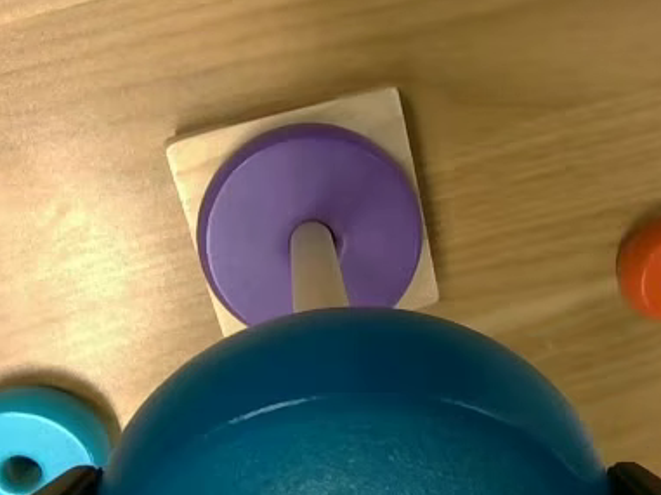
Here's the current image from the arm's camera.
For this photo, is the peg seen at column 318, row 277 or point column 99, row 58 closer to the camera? the peg seen at column 318, row 277
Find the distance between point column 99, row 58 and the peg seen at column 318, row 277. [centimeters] 12.7 centimeters
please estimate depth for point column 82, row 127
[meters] 0.250 meters
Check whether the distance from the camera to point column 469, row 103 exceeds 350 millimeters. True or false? false
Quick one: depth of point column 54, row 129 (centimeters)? 25.0 centimeters
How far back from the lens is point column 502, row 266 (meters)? 0.282 meters
